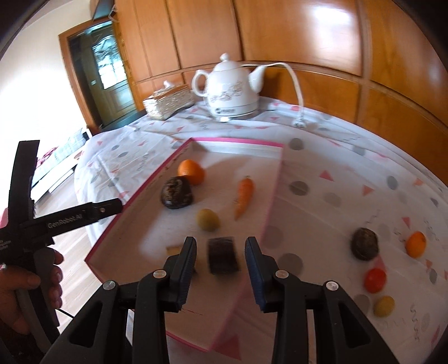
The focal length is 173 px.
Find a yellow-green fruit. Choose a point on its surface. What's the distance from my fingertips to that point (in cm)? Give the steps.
Where the fingertips would meet: at (221, 242), depth ≈ 12.9 cm
Yellow-green fruit: at (208, 220), depth ≈ 19.0 cm
Forward = object depth − fingertip depth = 19.0 − 12.9 = 6.1 cm
Right of the fingertips ≈ -1.4 cm
Down from the fingertips ≈ -0.9 cm
Total distance = √(forward² + right² + down²) = √(6.1² + (-1.4)² + (-0.9)²) = 6.3 cm
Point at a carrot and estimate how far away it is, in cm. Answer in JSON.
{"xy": [244, 195], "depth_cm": 21.6}
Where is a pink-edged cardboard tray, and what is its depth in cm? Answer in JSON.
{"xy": [271, 192], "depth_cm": 22.8}
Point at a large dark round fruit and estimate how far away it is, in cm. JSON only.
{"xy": [176, 193], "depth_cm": 21.9}
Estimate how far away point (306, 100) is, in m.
0.384
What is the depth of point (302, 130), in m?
0.300
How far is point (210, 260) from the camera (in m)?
0.142
